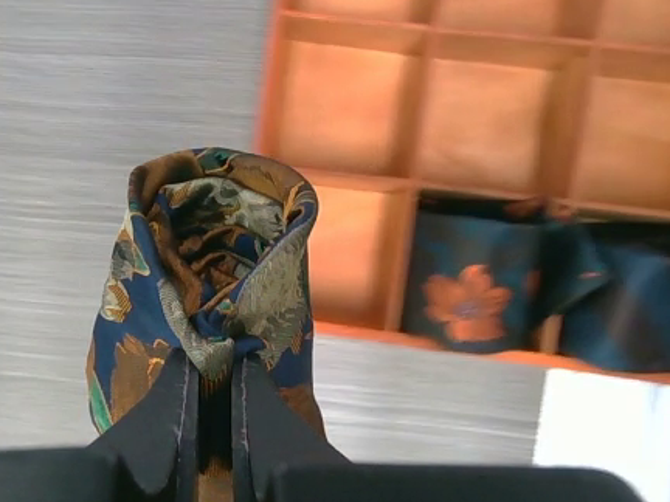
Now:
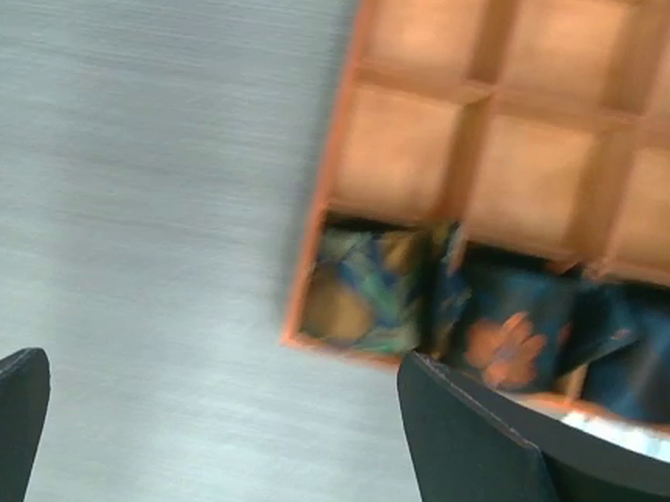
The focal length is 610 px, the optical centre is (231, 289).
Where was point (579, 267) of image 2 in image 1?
[541, 208]
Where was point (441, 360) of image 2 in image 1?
[400, 323]
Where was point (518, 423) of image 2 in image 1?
on the gripper
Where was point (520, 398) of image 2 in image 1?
[486, 359]
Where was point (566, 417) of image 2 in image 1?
[548, 375]
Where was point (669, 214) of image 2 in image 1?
[639, 145]
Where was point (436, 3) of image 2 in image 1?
out of view
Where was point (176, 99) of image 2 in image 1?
[106, 79]
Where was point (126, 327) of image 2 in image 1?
[79, 322]
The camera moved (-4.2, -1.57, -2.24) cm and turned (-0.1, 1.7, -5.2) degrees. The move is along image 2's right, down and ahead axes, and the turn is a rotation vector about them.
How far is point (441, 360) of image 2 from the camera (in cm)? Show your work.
Match in image 1: (400, 323)
Lens distortion: small
Without the rotation = (400, 323) rotated by (0.1, -1.7, 5.2) degrees = (377, 336)
Parallax in x = 377 − 441 = -64 px
Pixels from centre = 377 − 231 = 146 px
Depth = (focal length × move right − pixels from centre × move ahead) ÷ parallax = (610 × (-4.2) − 146 × (-2.24)) ÷ (-64) = (-2562 − (-327.04)) ÷ (-64) = -2234.96 ÷ (-64) = 34.9 cm
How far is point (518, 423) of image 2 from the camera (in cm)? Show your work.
Match in image 1: it moves with the camera, so can't triangulate
Depth ≈ 9.6 cm
